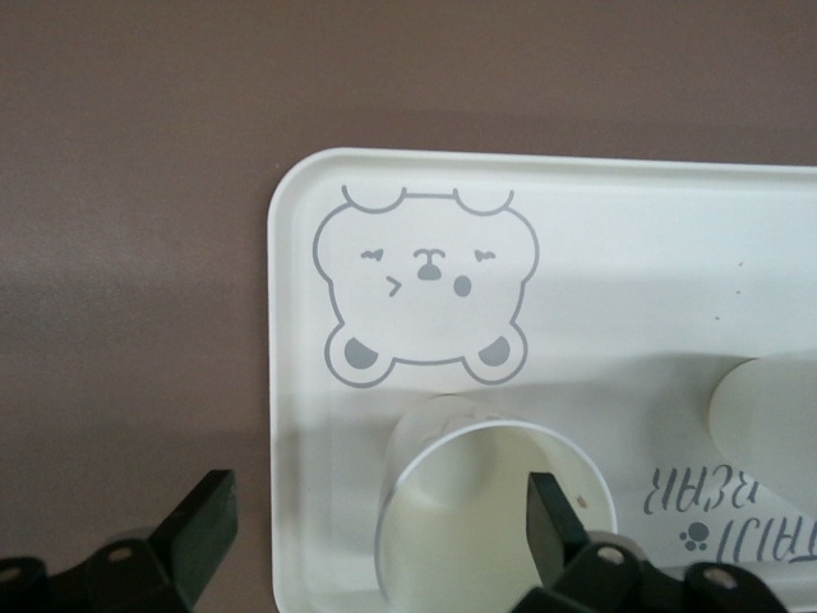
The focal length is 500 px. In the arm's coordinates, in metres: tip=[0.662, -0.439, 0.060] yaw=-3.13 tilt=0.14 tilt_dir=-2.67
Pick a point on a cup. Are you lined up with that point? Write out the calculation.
Cup: at (452, 554)
Spot straight below the gripper: (379, 485)
Gap right in the image ~ 0.032 m
Gap up in the image ~ -0.041 m
Image right, in the arm's axes = (cos(yaw), sin(yaw)) = (cos(-3.13), sin(-3.13)) = (-1.000, -0.012)
Image up, in the arm's axes = (-sin(yaw), cos(yaw)) = (0.012, -1.000)
Move = gap right * image right + gap up * image up = 0.032 * (-1.000, -0.012) + (-0.041) * (0.012, -1.000) = (-0.032, 0.041) m
New position = tip + move = (0.662, -0.439) + (-0.032, 0.041) = (0.630, -0.398) m
Length of the move = sqrt((-0.032)**2 + 0.041**2) = 0.052 m
Lined up (within 0.02 m)? 0.052 >= 0.02, so no
